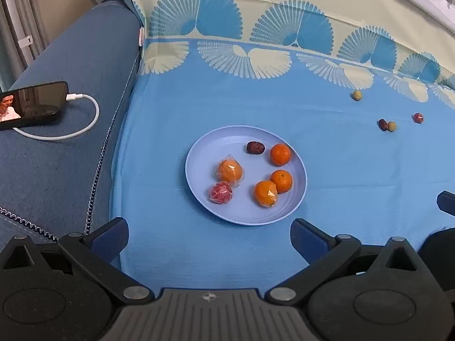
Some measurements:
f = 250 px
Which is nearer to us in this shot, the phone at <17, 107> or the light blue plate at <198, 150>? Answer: I'd say the phone.
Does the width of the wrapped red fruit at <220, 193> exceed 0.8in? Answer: Yes
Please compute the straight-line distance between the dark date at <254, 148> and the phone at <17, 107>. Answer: My estimate is 15in.
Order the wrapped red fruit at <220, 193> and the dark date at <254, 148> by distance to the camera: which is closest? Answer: The closer one is the wrapped red fruit.
